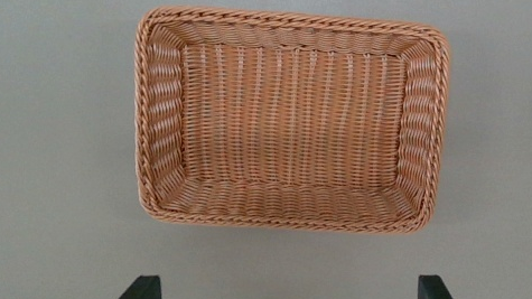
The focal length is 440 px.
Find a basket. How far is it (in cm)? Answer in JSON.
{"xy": [288, 121], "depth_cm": 54.1}
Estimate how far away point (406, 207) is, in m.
0.521
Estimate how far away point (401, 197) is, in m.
0.537
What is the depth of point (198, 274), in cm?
56.8
